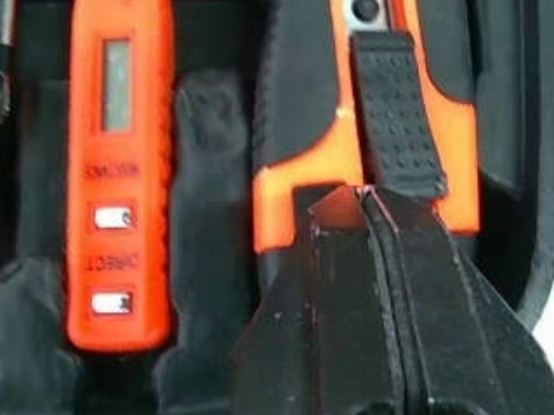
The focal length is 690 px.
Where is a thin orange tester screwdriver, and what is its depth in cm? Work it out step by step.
Pixel: (117, 105)
Opposite edges: (72, 54), (173, 55)
Apparent size = √((173 - 72)² + (55 - 54)²) = 101 px
Real size ≈ 1.7 cm
Distance from the camera = focal length · real size / apparent size = 690 · 1.7 / 101 = 11.6 cm
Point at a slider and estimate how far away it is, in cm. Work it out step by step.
Pixel: (384, 105)
Opposite edges: (362, 124), (425, 109)
Apparent size = √((425 - 362)² + (124 - 109)²) = 65 px
Real size ≈ 1.1 cm
Distance from the camera = focal length · real size / apparent size = 690 · 1.1 / 65 = 11.7 cm
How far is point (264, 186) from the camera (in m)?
0.110
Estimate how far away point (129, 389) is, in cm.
11.2
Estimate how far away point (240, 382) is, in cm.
6.3
